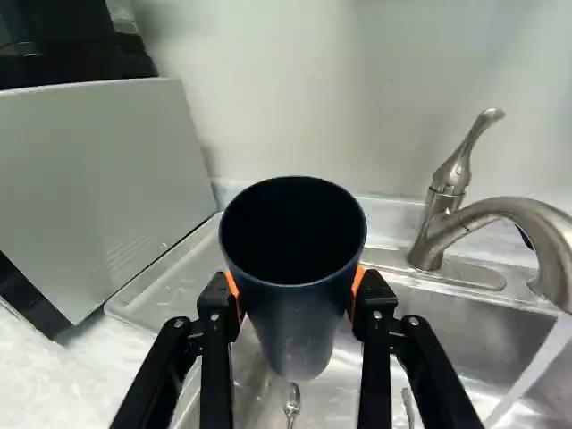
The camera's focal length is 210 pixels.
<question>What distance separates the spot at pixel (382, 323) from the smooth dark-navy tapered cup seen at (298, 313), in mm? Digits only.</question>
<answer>50</answer>
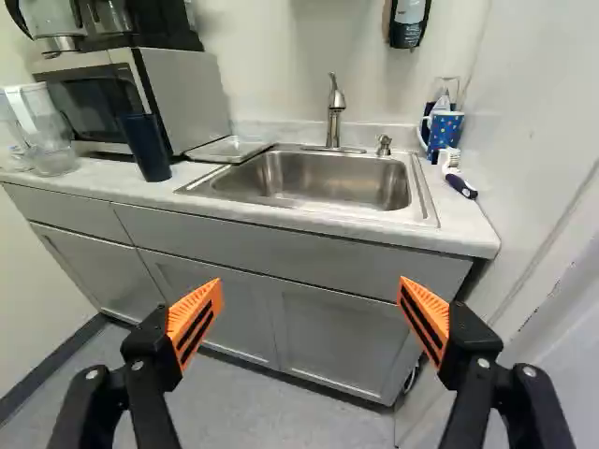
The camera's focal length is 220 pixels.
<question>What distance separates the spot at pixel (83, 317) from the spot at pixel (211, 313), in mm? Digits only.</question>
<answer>1483</answer>
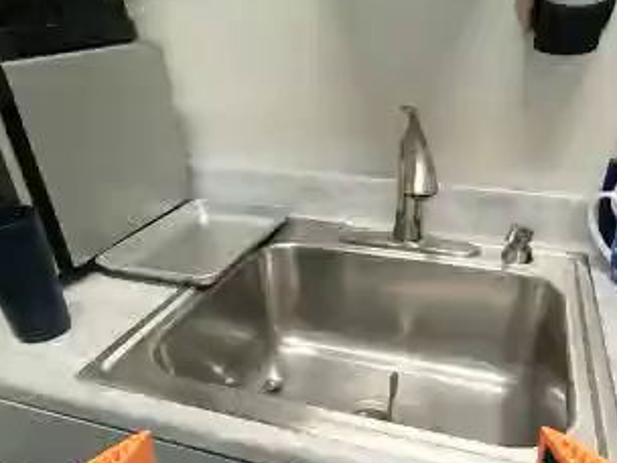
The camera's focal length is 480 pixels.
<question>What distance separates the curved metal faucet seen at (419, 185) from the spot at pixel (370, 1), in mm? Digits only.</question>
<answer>314</answer>
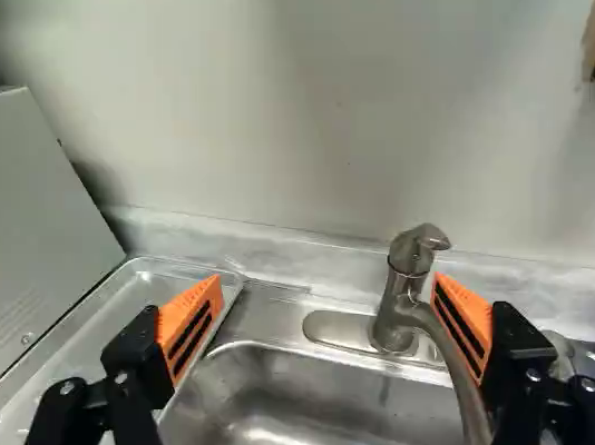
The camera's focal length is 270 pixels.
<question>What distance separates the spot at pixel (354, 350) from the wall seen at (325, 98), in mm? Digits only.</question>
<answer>338</answer>
